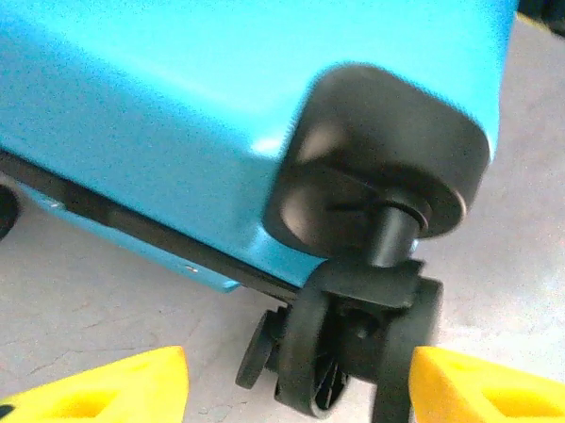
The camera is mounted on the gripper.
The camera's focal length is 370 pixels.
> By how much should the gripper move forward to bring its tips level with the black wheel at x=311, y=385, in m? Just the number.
0.021
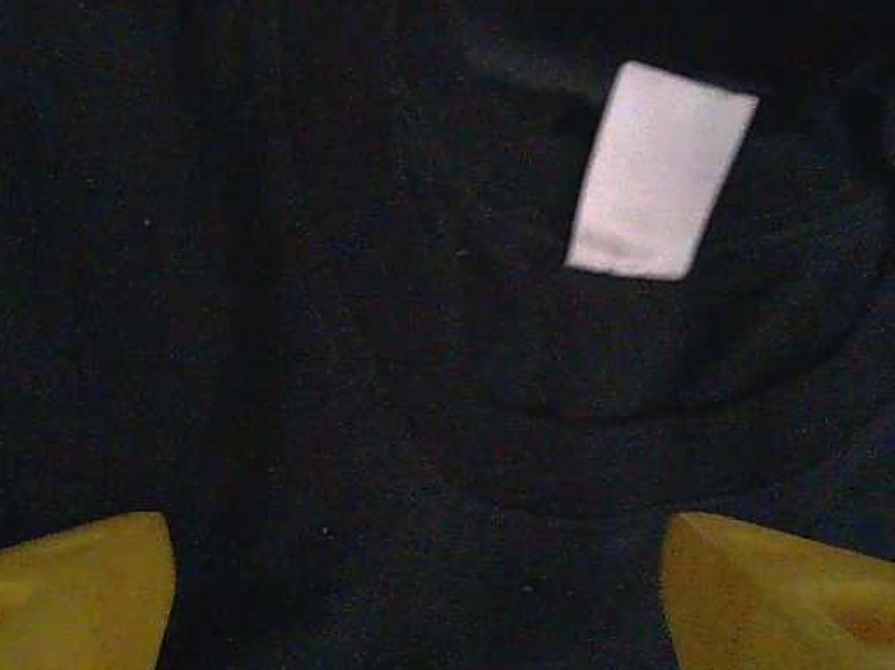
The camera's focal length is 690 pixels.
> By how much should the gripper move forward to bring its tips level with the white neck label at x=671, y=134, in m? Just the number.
0.092
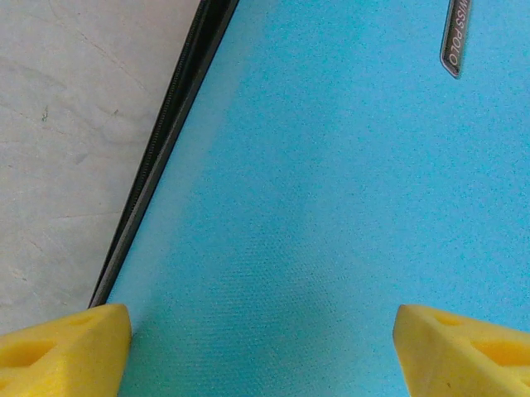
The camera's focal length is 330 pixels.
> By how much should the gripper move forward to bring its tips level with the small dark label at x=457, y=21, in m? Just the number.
0.116
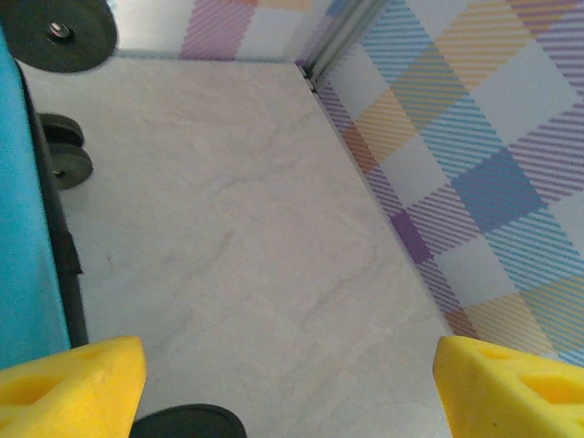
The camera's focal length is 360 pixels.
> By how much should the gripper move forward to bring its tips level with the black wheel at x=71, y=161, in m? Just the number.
0.218
